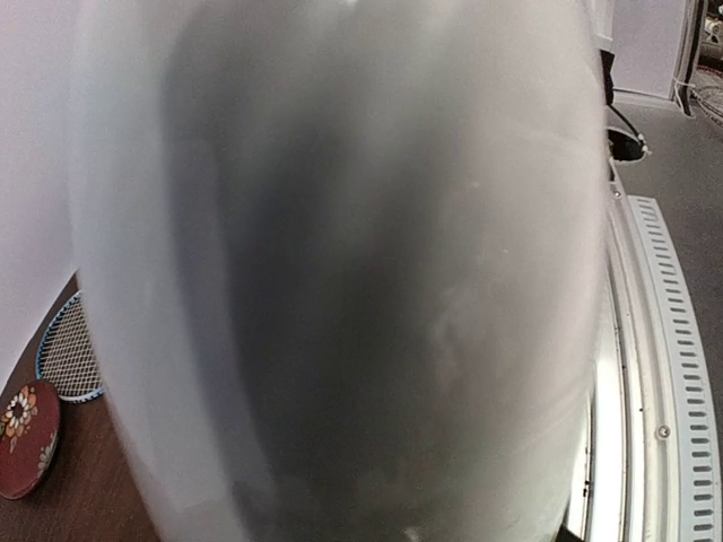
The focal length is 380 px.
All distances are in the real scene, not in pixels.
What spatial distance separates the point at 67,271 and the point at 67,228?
7.4 centimetres

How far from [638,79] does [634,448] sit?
25.72 inches

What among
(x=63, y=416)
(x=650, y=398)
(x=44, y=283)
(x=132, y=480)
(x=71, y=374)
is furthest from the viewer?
(x=44, y=283)

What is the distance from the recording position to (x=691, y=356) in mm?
239

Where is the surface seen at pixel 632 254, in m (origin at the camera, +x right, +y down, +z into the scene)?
(0.261, -0.028, 0.319)

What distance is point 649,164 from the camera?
40.0cm

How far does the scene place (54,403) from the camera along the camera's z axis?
0.319 meters

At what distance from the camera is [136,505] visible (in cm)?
25.2

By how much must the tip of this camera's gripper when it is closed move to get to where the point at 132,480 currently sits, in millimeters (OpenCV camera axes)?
(-218, 127, 175)

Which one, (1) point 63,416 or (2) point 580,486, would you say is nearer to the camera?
(2) point 580,486

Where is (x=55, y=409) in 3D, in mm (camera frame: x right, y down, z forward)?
(-360, 145, 315)

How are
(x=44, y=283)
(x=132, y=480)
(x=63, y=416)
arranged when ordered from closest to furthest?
(x=132, y=480), (x=63, y=416), (x=44, y=283)

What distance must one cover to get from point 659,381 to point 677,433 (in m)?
0.046

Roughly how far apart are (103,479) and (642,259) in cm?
57.1

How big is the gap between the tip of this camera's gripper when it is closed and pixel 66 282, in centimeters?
67.0

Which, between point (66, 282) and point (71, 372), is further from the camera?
point (66, 282)

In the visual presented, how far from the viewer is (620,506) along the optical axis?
19.1cm

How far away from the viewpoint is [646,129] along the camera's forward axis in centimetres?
45.0

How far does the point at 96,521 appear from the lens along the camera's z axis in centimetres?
24.3

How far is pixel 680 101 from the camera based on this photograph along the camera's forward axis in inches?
18.76

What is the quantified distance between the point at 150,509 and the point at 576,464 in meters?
0.345

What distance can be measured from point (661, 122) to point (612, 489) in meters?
0.568

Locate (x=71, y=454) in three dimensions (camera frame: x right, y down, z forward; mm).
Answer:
(-321, 184, 292)

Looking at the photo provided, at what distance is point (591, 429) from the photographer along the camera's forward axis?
233mm

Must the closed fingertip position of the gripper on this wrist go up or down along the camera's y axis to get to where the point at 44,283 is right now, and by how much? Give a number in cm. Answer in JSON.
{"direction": "up", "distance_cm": 5.1}

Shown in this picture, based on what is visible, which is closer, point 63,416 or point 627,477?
point 627,477

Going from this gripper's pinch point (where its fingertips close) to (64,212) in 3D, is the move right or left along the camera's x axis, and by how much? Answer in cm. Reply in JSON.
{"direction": "left", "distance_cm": 52.6}
